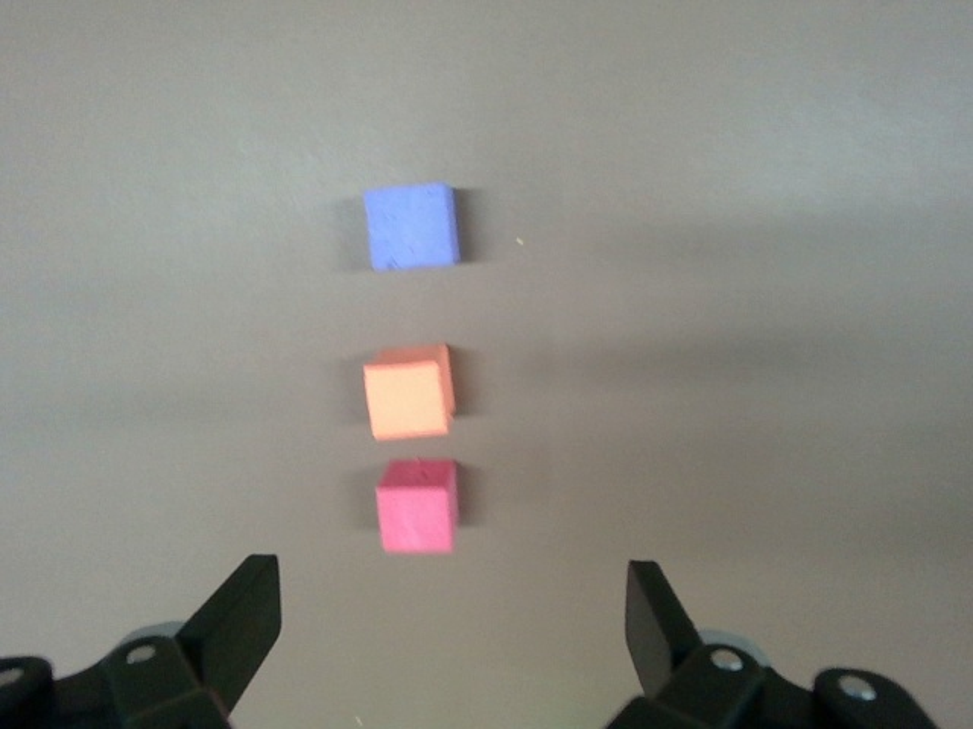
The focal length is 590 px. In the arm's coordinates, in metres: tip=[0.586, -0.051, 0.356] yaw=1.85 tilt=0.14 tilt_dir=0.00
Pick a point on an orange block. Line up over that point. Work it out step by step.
Orange block: at (406, 391)
Where the gripper would land: (495, 351)
Gap right in the image ≈ -0.068 m
Gap up in the image ≈ -0.019 m
Image right, in the arm's axes = (cos(yaw), sin(yaw)) = (cos(1.85), sin(1.85)) = (-0.276, 0.961)
Image up, in the arm's axes = (-sin(yaw), cos(yaw)) = (-0.961, -0.276)
Move = gap right · image right + gap up · image up = -0.068 · (-0.276, 0.961) + (-0.019) · (-0.961, -0.276) = (0.037, -0.060) m
Goal = tip + move = (0.586, -0.051) + (0.037, -0.060) = (0.623, -0.111) m
Distance to move = √(0.037² + (-0.060)²) = 0.070 m
Lined up to begin with (within 0.02 m)? 0.070 ≥ 0.02, so no
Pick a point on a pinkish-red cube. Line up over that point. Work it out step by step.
Pinkish-red cube: at (418, 508)
Where the gripper would land: (495, 351)
Gap right in the image ≈ -0.064 m
Gap up in the image ≈ -0.123 m
Image right, in the arm's axes = (cos(yaw), sin(yaw)) = (cos(1.85), sin(1.85)) = (-0.276, 0.961)
Image up, in the arm's axes = (-sin(yaw), cos(yaw)) = (-0.961, -0.276)
Move = gap right · image right + gap up · image up = -0.064 · (-0.276, 0.961) + (-0.123) · (-0.961, -0.276) = (0.136, -0.028) m
Goal = tip + move = (0.586, -0.051) + (0.136, -0.028) = (0.722, -0.079) m
Distance to move = √(0.136² + (-0.028)²) = 0.139 m
Lined up to begin with (within 0.02 m)? 0.139 ≥ 0.02, so no
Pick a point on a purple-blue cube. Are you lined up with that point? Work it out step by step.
Purple-blue cube: at (412, 227)
Where the gripper would land: (495, 351)
Gap right in the image ≈ -0.057 m
Gap up in the image ≈ 0.106 m
Image right, in the arm's axes = (cos(yaw), sin(yaw)) = (cos(1.85), sin(1.85)) = (-0.276, 0.961)
Image up, in the arm's axes = (-sin(yaw), cos(yaw)) = (-0.961, -0.276)
Move = gap right · image right + gap up · image up = -0.057 · (-0.276, 0.961) + 0.106 · (-0.961, -0.276) = (-0.086, -0.084) m
Goal = tip + move = (0.586, -0.051) + (-0.086, -0.084) = (0.500, -0.135) m
Distance to move = √((-0.086)² + (-0.084)²) = 0.120 m
Lined up (within 0.02 m)? 0.120 ≥ 0.02, so no
